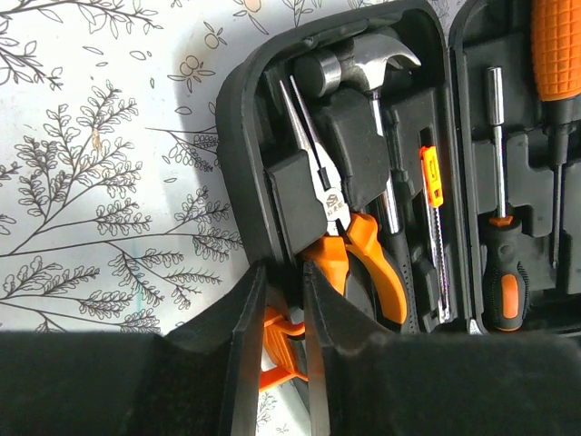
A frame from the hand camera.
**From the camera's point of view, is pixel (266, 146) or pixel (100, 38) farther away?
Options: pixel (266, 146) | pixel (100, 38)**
pixel (266, 146)

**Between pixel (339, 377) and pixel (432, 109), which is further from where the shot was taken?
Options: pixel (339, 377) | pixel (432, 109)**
pixel (432, 109)

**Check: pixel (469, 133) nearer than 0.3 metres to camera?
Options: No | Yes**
Yes

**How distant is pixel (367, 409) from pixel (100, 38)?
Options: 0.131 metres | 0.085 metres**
0.131 metres

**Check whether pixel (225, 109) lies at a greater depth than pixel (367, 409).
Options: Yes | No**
Yes

